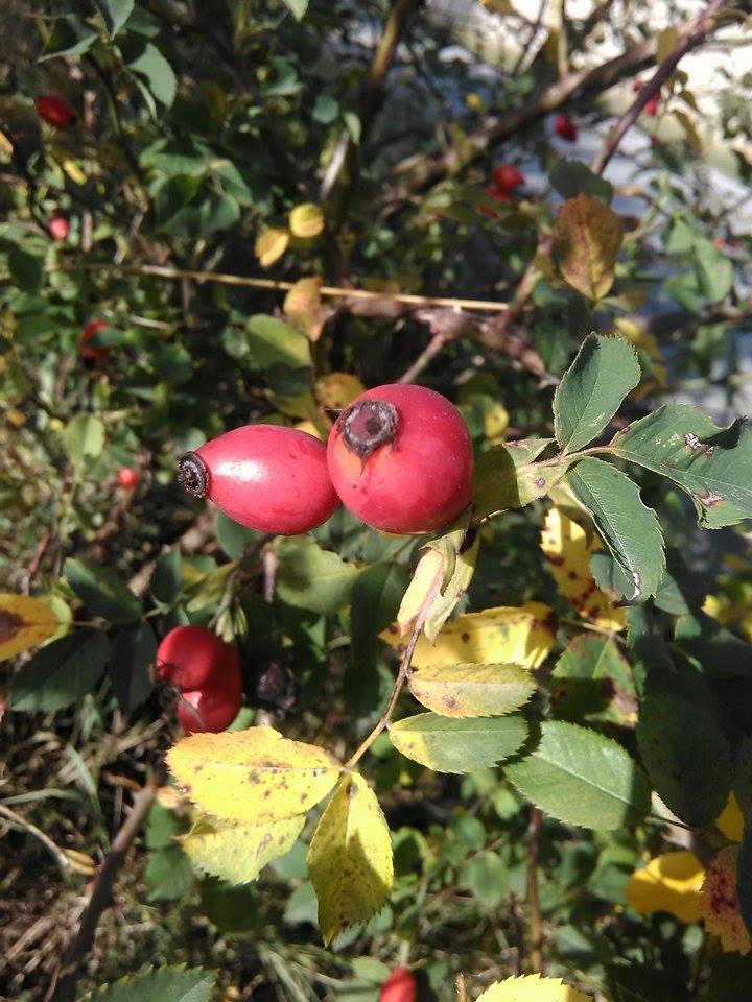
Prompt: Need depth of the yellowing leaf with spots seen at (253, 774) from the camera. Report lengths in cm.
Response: 11.8 centimetres

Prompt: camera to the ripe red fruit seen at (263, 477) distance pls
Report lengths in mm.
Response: 111 millimetres

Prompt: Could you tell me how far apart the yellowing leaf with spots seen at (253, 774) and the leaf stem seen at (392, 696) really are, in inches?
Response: 0.8 inches

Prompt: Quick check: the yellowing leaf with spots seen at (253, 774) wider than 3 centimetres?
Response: no

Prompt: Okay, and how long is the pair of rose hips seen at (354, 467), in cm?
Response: 3.4 centimetres

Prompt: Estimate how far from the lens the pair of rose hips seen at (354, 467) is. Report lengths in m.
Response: 0.104 metres

